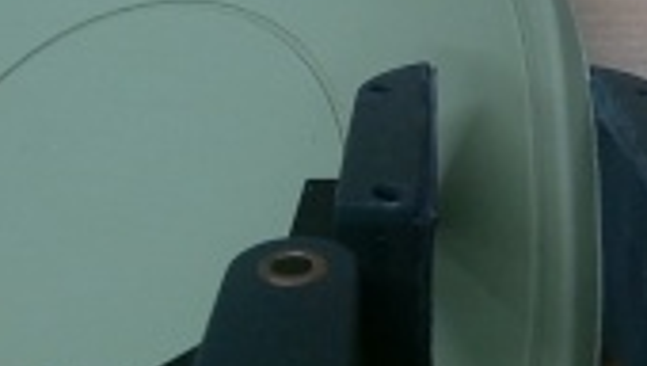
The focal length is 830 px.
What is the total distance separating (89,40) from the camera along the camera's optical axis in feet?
0.507

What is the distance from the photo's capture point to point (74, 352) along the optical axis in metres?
0.113

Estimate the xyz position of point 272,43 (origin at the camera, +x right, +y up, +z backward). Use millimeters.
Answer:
(-8, 23, -135)

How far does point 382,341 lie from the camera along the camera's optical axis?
0.257 feet

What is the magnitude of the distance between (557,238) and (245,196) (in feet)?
0.145

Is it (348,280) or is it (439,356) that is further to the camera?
(439,356)

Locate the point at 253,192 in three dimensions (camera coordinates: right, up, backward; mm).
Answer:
(-9, -1, -114)

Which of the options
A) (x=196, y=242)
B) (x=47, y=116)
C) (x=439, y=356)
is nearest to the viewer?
(x=439, y=356)

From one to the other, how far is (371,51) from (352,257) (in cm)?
5.2

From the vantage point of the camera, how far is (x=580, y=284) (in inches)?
3.35

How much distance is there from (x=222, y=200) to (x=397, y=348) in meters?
0.044

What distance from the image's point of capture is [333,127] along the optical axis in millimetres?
113

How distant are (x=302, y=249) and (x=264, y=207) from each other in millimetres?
38

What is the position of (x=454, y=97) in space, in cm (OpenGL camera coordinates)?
(1.7, 1.1, -10.4)

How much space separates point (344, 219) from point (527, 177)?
0.027 m

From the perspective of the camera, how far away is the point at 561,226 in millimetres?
87

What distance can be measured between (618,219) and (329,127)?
4.4 cm

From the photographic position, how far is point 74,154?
0.134 meters

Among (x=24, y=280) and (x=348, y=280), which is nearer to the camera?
(x=348, y=280)

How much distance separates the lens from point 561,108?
0.299ft

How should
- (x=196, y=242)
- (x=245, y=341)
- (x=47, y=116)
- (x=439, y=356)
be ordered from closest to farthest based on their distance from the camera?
(x=245, y=341) → (x=439, y=356) → (x=196, y=242) → (x=47, y=116)

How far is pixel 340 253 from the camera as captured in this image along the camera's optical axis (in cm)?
7.3

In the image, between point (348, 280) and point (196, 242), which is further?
point (196, 242)
